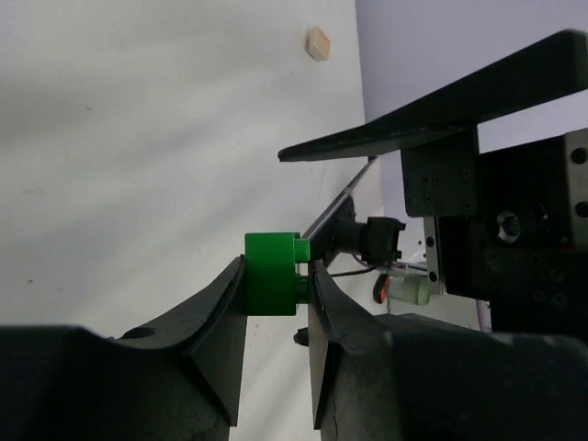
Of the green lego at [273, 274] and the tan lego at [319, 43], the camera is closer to the green lego.
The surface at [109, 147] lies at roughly 299 mm from the camera.
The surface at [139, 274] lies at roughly 337 mm from the camera.
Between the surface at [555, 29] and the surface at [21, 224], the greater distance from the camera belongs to the surface at [555, 29].
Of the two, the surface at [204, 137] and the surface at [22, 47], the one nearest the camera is the surface at [22, 47].
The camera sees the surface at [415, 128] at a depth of 148 mm.
